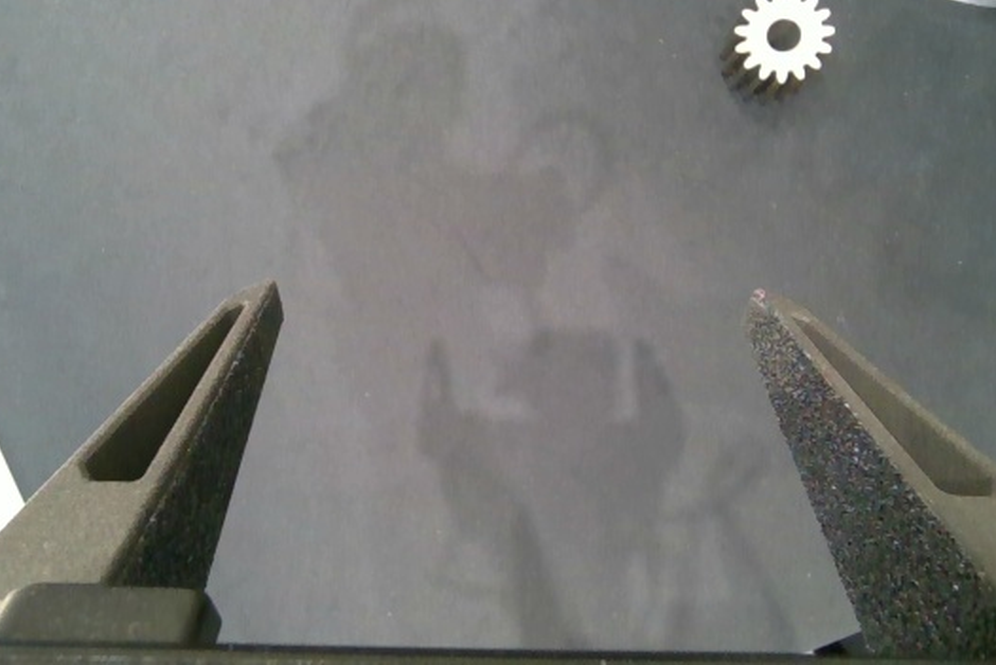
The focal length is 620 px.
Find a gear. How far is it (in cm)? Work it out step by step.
Pixel: (779, 40)
Edge pixels: (738, 25), (821, 63)
Apparent size = √((821 − 738)² + (63 − 25)²) = 91 px
Real size ≈ 4.0 cm
Depth = focal length × real size / apparent size = 620 × 4.0 / 91 = 27.3 cm
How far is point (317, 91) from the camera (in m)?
0.326
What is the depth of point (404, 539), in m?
0.326
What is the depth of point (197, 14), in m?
0.332
